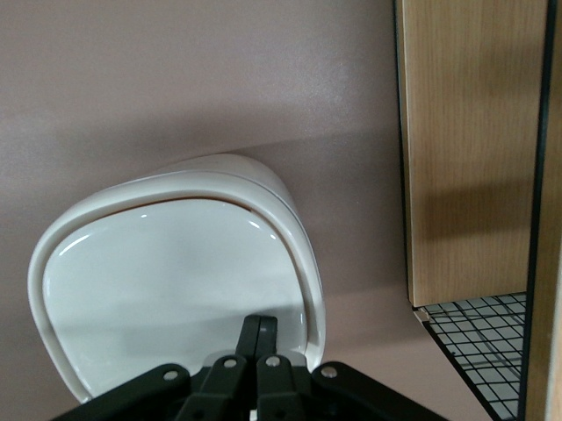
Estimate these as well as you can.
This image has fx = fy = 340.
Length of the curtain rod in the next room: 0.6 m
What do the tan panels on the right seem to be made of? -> They seem to be made of wood or a wood-look board.
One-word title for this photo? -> Reaching
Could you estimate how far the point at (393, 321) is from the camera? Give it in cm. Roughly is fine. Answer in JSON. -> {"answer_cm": 32}
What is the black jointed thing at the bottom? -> It is a gripper.
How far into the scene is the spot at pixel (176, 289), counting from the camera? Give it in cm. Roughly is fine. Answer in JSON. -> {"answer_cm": 15}
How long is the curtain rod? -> The curtain rod is 0.6 m long.
